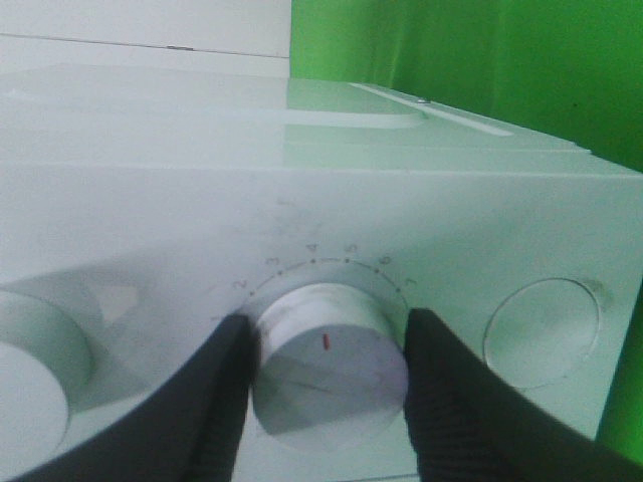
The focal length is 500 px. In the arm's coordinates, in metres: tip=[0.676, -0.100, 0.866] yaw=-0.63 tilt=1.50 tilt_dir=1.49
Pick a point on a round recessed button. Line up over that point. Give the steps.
Round recessed button: at (543, 330)
Spot straight below the gripper: (323, 353)
Gap right in the picture ≈ -0.003 m
Gap up in the picture ≈ 0.010 m
Picture right, in the arm's axes = (cos(yaw), sin(yaw)) = (cos(-0.63), sin(-0.63)) = (0.808, -0.589)
Picture up, in the arm's axes = (-sin(yaw), cos(yaw)) = (0.589, 0.808)
Move = gap right × picture right + gap up × picture up = -0.003 × (0.808, -0.589) + 0.010 × (0.589, 0.808) = (0.003, 0.010) m
Target = tip + move = (0.676, -0.100) + (0.003, 0.010) = (0.679, -0.090) m
Distance to move = √(0.003² + 0.010²) = 0.010 m
Already lined up (within 0.02 m)? 0.010 < 0.02, so yes
